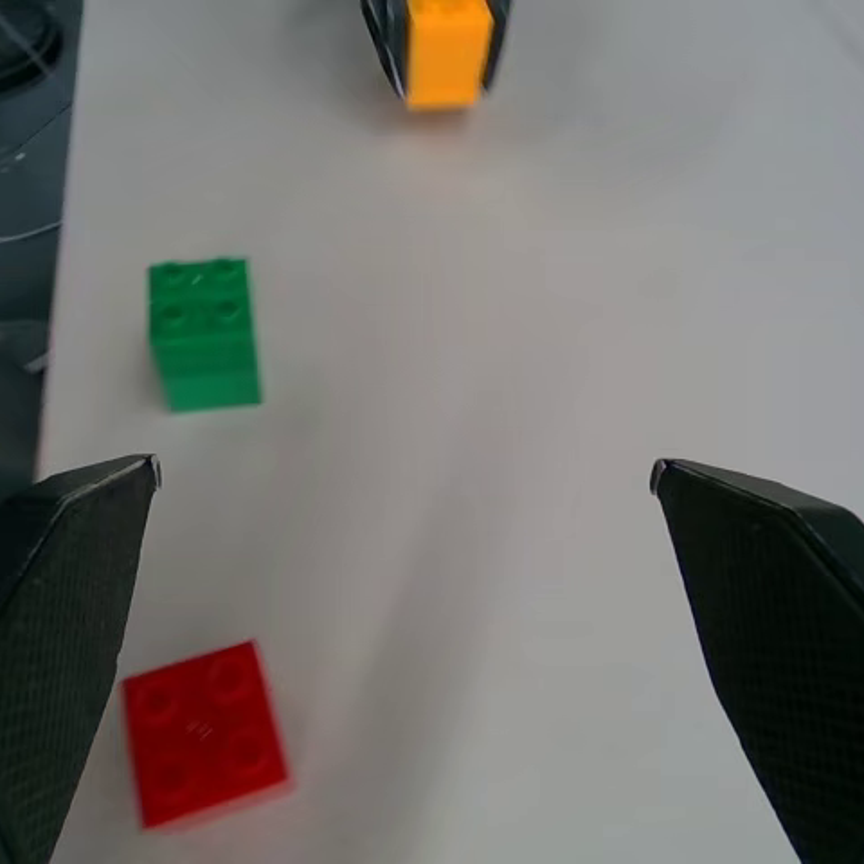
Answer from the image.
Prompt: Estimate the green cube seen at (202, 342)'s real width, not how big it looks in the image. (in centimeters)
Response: roughly 3.0 centimeters

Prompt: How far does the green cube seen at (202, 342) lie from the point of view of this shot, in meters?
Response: It's 0.207 meters away.

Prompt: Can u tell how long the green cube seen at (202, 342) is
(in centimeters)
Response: Around 4.6 centimeters long.

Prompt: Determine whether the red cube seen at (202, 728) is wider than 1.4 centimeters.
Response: Yes

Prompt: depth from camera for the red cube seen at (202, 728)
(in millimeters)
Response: I'd say 149 millimeters.

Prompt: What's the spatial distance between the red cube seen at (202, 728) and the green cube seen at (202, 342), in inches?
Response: Best guess: 4.2 inches.

